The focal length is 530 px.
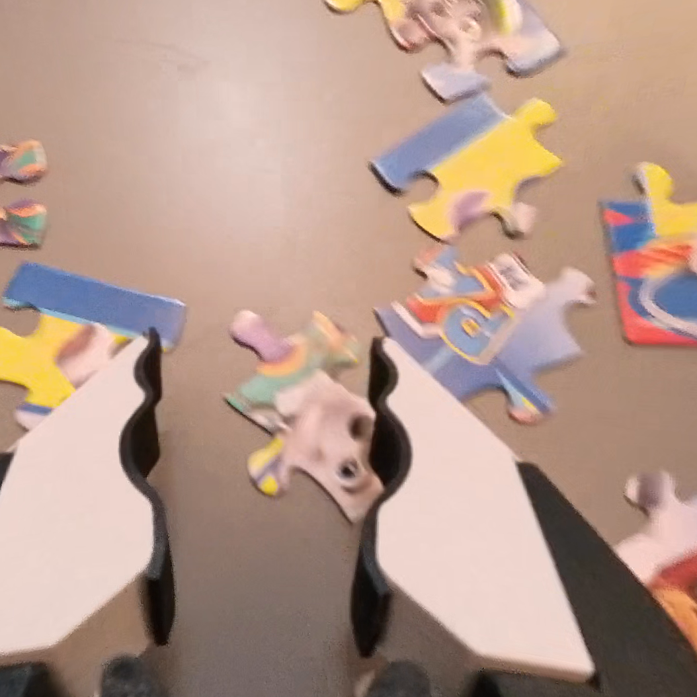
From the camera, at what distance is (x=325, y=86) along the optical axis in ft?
0.723

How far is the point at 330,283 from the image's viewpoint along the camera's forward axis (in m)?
0.192

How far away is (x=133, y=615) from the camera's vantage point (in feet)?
0.206

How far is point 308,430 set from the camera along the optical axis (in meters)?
0.172

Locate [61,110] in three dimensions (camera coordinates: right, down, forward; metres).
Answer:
(-0.113, -0.091, 0.198)

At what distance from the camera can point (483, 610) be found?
0.223 ft

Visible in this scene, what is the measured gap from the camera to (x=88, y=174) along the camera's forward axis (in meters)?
0.191

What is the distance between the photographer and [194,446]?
0.164 meters

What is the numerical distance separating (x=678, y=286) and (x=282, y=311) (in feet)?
0.464

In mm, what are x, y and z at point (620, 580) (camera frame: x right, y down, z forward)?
(35, 31, 75)

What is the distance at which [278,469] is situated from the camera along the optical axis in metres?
0.166

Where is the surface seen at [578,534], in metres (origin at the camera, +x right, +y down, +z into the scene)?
(0.032, 0.028, 0.081)

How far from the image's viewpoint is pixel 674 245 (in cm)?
21.8
